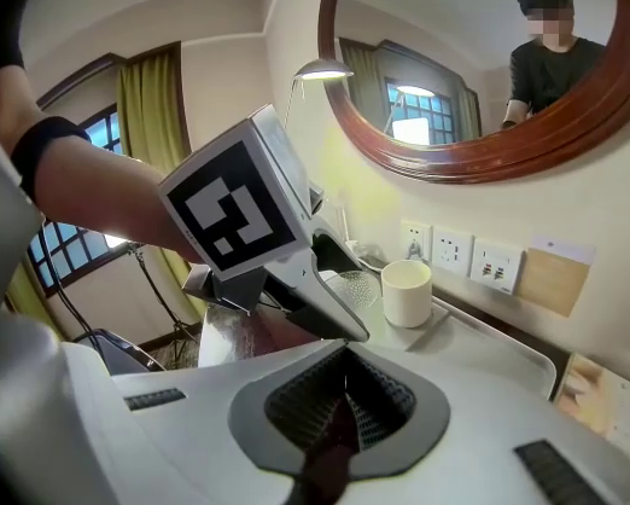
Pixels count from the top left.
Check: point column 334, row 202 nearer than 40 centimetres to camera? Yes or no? No
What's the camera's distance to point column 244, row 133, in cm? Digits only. 6.6
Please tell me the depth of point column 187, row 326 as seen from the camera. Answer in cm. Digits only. 138.8
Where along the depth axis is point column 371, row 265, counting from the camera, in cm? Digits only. 53.0
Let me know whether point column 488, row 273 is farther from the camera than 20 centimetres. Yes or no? Yes
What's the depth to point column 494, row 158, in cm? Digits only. 16.4
